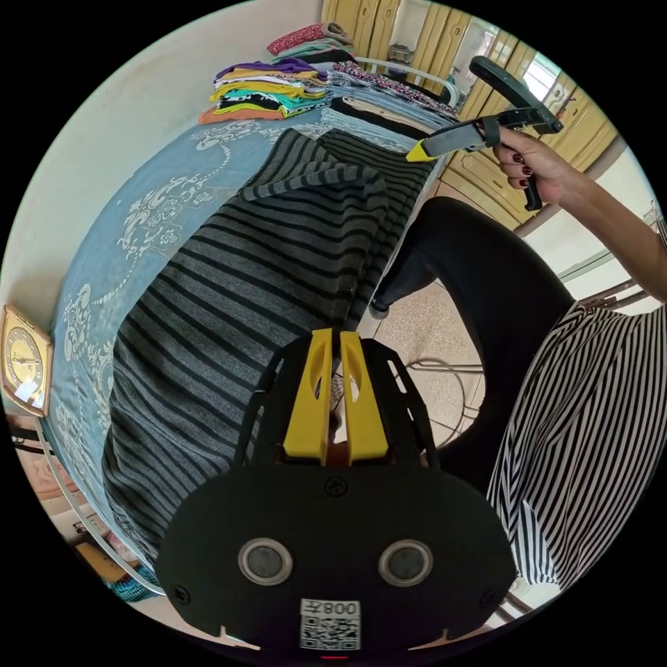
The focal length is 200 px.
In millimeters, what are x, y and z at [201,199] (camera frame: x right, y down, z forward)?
(-307, -320, 311)

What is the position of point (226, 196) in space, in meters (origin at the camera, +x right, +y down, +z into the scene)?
(-0.236, -0.307, 0.313)

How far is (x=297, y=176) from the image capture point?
289 millimetres

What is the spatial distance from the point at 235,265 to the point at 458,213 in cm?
39.0

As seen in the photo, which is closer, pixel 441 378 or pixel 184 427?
pixel 184 427

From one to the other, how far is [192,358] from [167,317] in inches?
3.12

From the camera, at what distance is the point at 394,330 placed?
87.4 centimetres

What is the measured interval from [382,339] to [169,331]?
785 mm

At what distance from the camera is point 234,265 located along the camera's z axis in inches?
9.71

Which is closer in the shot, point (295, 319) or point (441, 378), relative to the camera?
point (295, 319)

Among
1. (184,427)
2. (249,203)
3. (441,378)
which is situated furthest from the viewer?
(441,378)

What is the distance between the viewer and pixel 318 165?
0.28 m

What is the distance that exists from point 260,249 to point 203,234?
4.61 inches

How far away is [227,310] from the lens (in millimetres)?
238

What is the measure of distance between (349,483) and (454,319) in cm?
107.5

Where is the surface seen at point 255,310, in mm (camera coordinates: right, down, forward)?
(-104, -38, 239)

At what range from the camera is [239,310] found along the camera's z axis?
0.24 m

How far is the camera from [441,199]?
0.975 feet

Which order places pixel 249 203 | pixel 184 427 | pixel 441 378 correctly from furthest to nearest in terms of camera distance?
1. pixel 441 378
2. pixel 249 203
3. pixel 184 427

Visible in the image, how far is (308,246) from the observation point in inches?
10.11

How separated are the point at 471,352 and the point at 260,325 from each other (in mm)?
1063

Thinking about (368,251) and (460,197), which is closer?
(368,251)

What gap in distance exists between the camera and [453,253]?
286mm
